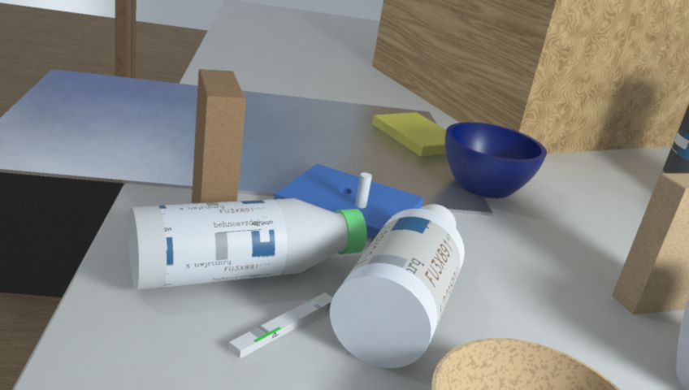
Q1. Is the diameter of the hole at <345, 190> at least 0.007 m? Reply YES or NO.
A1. YES

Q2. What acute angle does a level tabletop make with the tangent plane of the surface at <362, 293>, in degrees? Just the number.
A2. 90

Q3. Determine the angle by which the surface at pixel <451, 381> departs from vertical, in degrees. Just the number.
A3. 30

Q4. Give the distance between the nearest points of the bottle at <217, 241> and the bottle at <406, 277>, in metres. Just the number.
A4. 0.007

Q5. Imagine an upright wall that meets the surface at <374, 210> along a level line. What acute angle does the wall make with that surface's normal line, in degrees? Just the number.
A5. 0

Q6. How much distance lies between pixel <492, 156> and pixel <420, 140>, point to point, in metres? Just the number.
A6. 0.118

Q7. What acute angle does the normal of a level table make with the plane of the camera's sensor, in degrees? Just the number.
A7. 26

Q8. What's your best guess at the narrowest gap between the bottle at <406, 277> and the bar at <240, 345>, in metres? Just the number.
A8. 0.015

